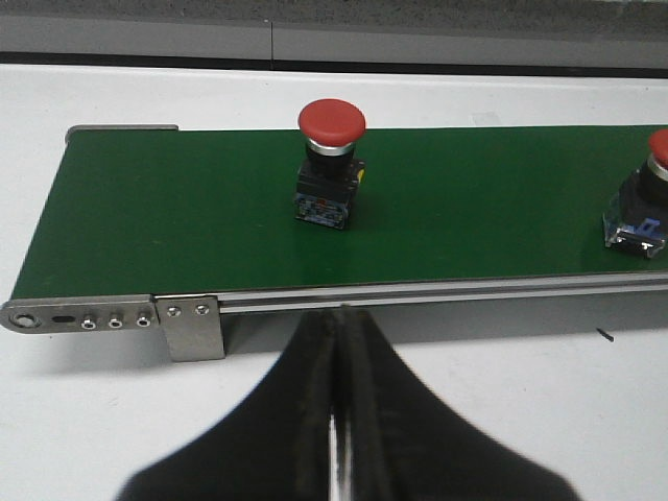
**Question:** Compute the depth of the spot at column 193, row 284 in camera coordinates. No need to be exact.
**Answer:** 29 cm

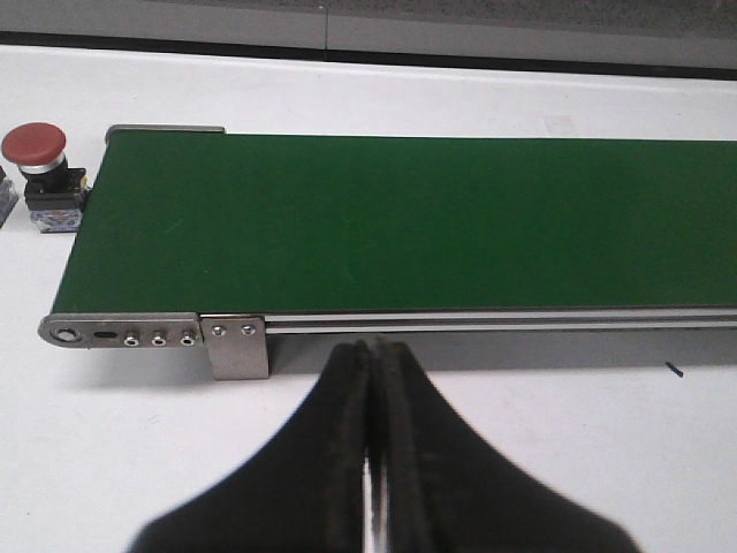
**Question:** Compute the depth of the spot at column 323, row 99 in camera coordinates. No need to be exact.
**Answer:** 55 cm

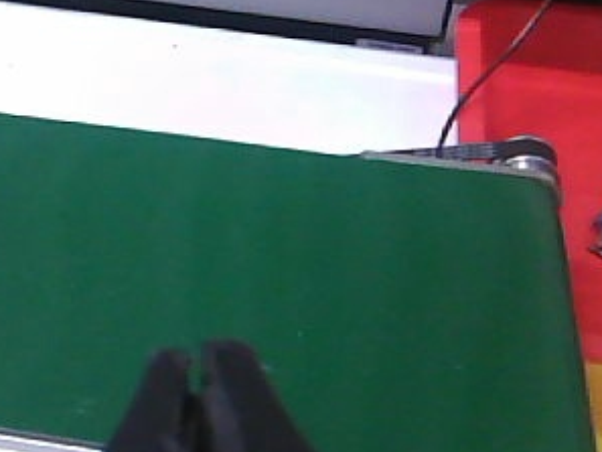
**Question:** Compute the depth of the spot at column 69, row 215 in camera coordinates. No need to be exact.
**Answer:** 37 cm

